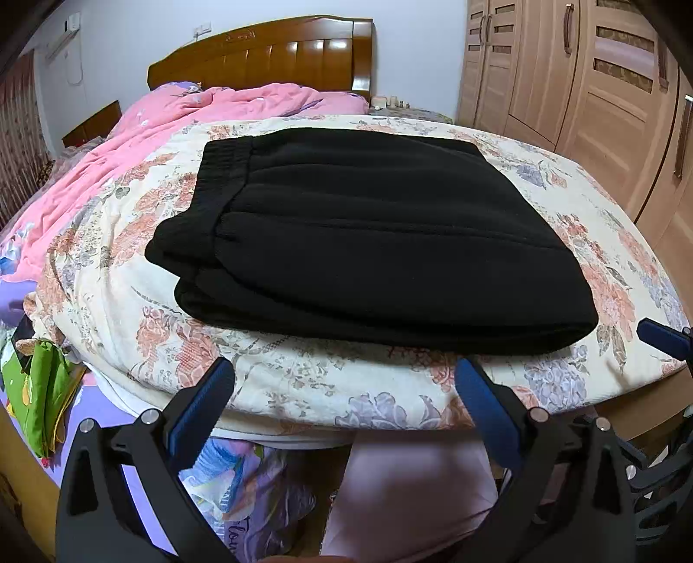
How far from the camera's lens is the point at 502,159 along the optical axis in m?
0.38

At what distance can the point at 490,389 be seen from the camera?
0.08 metres

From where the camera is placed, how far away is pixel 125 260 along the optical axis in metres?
0.22

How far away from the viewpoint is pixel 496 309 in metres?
0.12

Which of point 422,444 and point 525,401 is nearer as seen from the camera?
point 525,401

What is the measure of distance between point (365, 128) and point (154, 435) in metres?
0.52

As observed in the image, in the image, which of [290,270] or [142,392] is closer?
[290,270]

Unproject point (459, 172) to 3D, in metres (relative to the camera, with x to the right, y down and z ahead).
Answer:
(0.101, -0.100, 0.206)

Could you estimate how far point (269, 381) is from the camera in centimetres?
14.9

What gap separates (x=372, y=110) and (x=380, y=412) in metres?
1.68

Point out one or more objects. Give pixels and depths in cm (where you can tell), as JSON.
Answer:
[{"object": "wooden headboard", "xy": [268, 56]}, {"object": "pink duvet", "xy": [142, 130], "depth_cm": 78.7}, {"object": "floral quilt", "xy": [129, 303], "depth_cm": 18.3}]

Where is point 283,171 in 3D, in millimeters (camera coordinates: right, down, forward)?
(-49, -91, 195)

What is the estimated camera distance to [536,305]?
0.376ft

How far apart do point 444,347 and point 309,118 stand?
1.794 ft

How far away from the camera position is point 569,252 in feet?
0.46

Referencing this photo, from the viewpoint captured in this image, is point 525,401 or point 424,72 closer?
point 525,401

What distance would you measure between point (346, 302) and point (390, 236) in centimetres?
4.2

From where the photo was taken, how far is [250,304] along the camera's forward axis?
0.13 metres
